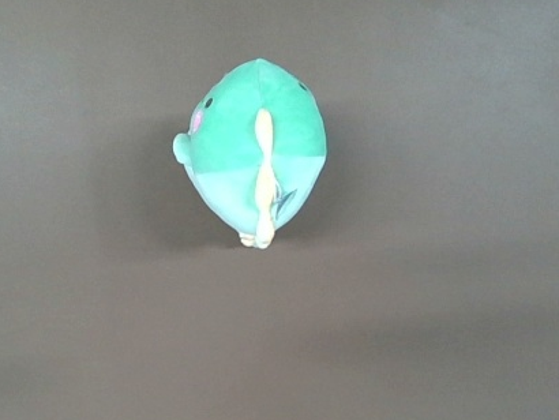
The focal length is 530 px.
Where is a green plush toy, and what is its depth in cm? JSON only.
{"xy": [251, 153], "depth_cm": 36.7}
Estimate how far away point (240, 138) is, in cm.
36.8
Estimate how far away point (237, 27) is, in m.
0.51
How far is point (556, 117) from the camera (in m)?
0.53
